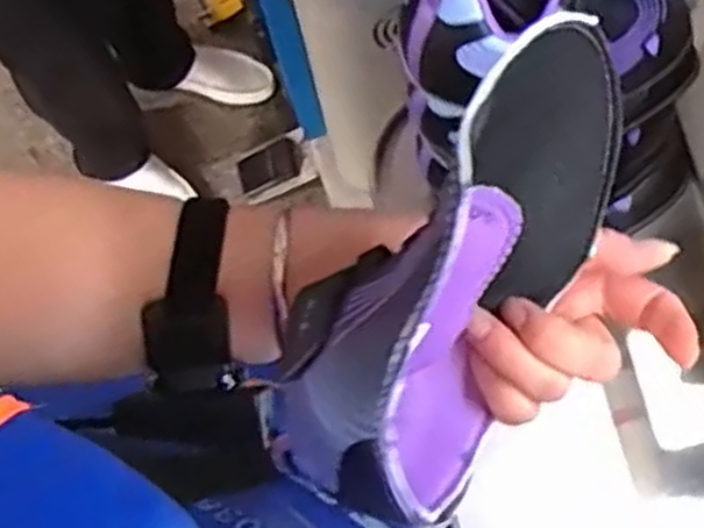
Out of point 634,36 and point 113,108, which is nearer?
point 634,36

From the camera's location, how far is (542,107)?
12.76 inches

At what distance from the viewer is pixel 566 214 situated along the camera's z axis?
1.213ft

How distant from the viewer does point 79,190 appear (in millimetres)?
416

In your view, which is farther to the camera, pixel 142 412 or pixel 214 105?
pixel 214 105

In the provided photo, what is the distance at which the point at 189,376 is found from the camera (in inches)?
16.80

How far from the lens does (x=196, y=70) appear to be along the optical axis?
1.539 meters

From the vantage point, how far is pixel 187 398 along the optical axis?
43.4cm

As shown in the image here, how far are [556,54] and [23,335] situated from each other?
27.1 centimetres

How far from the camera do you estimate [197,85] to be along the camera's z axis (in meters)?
1.559

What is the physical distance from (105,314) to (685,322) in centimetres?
26.1

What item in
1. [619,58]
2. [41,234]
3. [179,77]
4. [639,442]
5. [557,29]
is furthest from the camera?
[179,77]

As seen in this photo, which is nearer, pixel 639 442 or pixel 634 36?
pixel 634 36

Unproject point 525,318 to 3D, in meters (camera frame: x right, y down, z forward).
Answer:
(0.072, 0.022, 0.375)

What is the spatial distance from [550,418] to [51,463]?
0.807 m

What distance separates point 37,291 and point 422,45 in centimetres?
22.2

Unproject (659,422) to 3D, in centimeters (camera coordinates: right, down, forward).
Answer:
(25.8, 13.3, 75.6)

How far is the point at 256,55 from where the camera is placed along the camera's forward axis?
1588 millimetres

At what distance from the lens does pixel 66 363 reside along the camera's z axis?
44.2 cm

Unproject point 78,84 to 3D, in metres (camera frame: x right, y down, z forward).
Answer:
(-0.348, -0.230, 1.195)

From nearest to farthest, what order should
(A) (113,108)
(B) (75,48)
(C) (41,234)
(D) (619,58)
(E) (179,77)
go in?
(C) (41,234) → (D) (619,58) → (B) (75,48) → (A) (113,108) → (E) (179,77)

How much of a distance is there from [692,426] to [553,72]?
53.0cm

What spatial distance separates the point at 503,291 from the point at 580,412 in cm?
67.5
